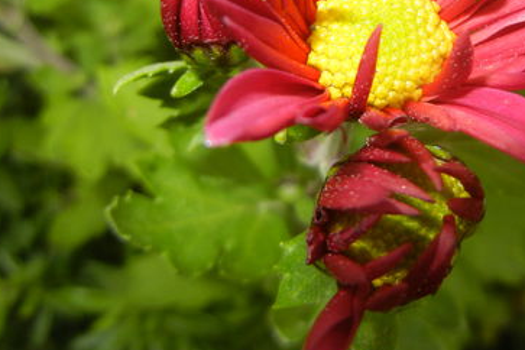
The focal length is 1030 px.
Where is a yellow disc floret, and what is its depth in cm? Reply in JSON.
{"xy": [397, 44], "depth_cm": 11.3}
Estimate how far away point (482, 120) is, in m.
0.105
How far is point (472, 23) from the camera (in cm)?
12.1
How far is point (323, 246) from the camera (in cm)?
10.5
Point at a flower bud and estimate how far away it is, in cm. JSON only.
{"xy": [385, 235], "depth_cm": 10.9}
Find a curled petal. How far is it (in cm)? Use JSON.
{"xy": [508, 129], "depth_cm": 10.3}
